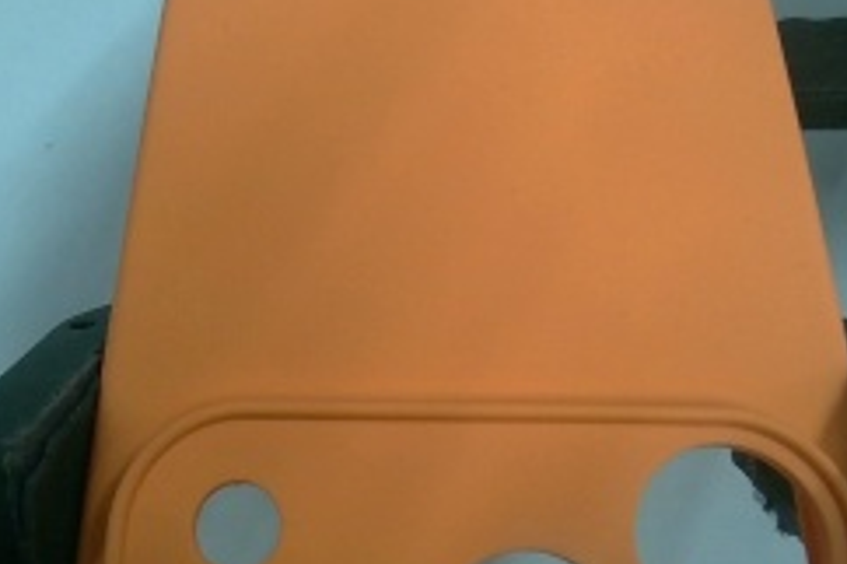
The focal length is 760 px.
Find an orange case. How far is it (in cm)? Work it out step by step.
Pixel: (474, 296)
Endpoints: (120, 294), (831, 294)
Apparent size = 831 - 120 = 711 px
Real size ~ 6.8 cm
Depth = focal length * real size / apparent size = 760 * 6.8 / 711 = 7.3 cm
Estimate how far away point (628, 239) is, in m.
0.074
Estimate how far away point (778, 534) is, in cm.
16.2
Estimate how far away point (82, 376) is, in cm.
7.1
